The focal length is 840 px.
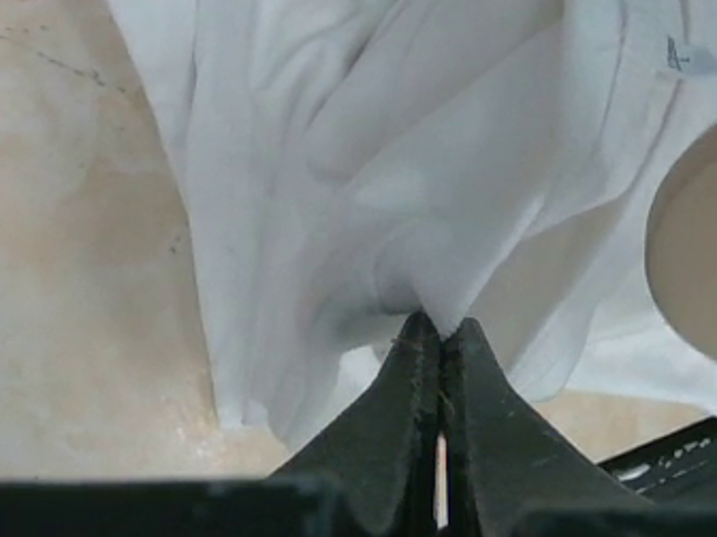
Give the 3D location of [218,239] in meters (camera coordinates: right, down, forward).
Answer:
(-0.045, -0.010, 0.276)

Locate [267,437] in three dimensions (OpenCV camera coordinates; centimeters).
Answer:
(-3.1, 5.9, 29.6)

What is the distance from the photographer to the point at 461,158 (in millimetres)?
161

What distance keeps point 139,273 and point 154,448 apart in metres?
0.059

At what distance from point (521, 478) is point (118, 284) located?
21.9 cm

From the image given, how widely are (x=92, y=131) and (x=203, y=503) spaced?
0.837 ft

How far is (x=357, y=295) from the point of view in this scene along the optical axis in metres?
0.155

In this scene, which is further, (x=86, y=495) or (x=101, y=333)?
(x=101, y=333)

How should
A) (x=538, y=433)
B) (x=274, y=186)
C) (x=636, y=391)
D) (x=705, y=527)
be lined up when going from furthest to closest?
(x=636, y=391)
(x=274, y=186)
(x=538, y=433)
(x=705, y=527)

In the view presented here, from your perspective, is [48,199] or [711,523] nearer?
[711,523]

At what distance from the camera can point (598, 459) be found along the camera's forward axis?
33.0cm

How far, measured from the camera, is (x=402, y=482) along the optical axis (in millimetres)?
80

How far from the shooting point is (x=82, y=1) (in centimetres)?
26.7

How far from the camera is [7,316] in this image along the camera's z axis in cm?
27.2

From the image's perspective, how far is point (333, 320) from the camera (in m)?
0.159

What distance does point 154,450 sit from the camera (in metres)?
0.287

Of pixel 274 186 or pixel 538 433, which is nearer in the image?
pixel 538 433

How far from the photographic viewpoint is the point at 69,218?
27.3 cm

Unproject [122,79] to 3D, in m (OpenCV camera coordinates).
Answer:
(-0.075, -0.061, 0.273)

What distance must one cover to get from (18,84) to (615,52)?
0.615 feet

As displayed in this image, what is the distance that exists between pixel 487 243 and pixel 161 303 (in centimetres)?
16.1

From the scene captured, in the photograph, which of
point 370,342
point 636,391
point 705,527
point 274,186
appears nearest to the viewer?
point 705,527

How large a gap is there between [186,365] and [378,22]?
0.129 metres
